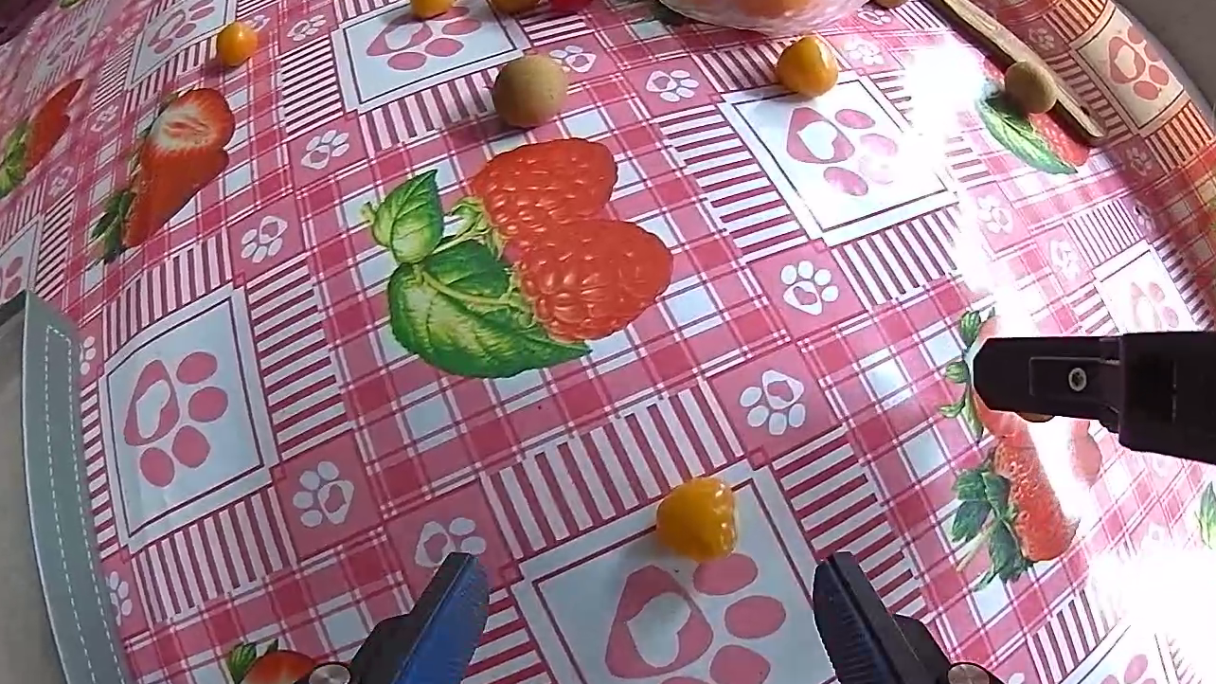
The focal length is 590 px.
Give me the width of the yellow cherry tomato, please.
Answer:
20 millimetres.
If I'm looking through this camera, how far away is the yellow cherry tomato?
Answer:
138 millimetres.
